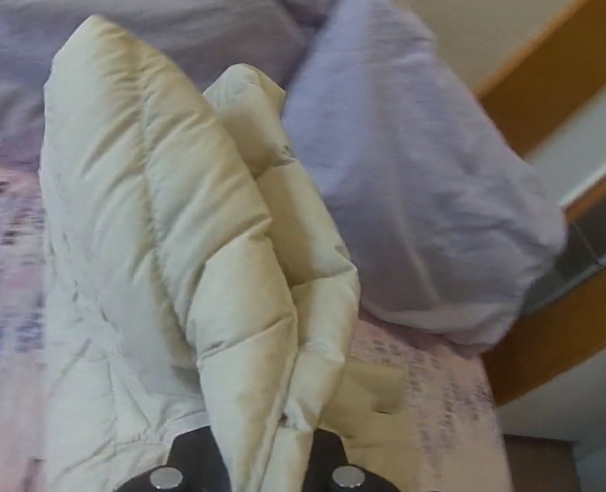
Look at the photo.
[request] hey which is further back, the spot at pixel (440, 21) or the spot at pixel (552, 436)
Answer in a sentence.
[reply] Between the spot at pixel (552, 436) and the spot at pixel (440, 21), the one that lies farther from the camera is the spot at pixel (552, 436).
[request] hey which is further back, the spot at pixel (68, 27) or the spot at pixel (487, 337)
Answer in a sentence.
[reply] Between the spot at pixel (487, 337) and the spot at pixel (68, 27), the one that lies farther from the camera is the spot at pixel (487, 337).
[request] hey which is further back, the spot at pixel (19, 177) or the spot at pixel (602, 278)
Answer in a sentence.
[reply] Between the spot at pixel (602, 278) and the spot at pixel (19, 177), the one that lies farther from the camera is the spot at pixel (602, 278).
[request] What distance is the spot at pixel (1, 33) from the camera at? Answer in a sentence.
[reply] The distance between the lens and the spot at pixel (1, 33) is 25.8 centimetres.
